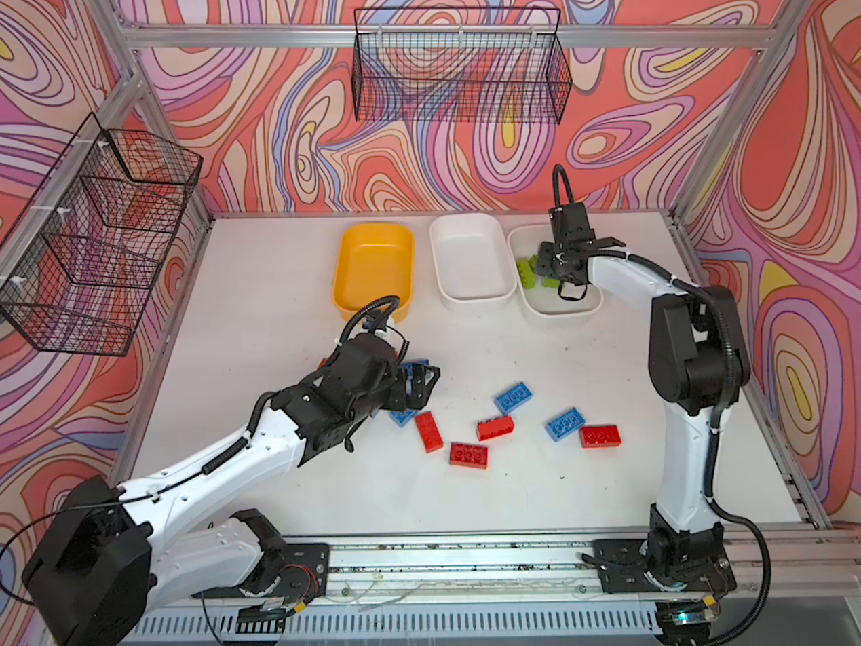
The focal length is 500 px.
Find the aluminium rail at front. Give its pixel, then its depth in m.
(433, 590), 0.736 m
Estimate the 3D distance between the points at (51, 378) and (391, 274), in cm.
63.7
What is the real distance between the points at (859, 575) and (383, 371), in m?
0.79
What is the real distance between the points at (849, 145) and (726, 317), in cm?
44.9
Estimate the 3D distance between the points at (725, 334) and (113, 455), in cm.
100.2
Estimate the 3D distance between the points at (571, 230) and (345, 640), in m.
0.70
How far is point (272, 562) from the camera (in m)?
0.65
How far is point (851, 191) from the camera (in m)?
0.78
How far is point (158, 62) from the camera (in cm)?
97.9
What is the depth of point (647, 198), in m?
1.28
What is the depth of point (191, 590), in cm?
54.7
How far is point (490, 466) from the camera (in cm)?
85.2
